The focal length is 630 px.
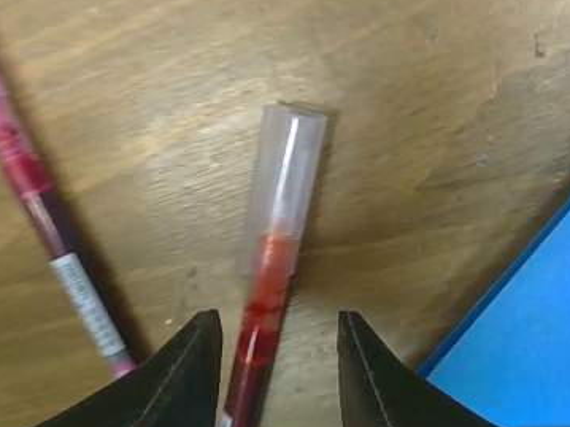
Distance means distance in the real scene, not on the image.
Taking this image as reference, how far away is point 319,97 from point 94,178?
2.54 inches

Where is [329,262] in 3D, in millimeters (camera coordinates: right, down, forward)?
(11, 13, 158)

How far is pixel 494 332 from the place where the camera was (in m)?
0.139

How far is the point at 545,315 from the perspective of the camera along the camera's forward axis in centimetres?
13.6

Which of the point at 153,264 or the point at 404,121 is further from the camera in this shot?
the point at 153,264

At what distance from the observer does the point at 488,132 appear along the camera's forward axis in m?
0.141

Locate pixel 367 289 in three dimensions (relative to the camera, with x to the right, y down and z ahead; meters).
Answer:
(0.021, 0.019, 0.157)

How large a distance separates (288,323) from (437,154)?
0.192 ft

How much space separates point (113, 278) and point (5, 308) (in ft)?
0.127

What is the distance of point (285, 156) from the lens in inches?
5.81

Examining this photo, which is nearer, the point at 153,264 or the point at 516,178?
the point at 516,178

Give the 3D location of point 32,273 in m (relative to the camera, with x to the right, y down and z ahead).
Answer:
(-0.073, 0.017, 0.180)

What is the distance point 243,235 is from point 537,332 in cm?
7.4

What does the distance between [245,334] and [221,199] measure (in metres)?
0.035

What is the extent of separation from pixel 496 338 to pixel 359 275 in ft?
0.120

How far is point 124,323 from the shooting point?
177mm

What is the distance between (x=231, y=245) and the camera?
16.3cm

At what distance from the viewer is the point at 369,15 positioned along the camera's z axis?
0.141 meters

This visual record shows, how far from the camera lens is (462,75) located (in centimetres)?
13.9

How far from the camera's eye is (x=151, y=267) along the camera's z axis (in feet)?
0.559
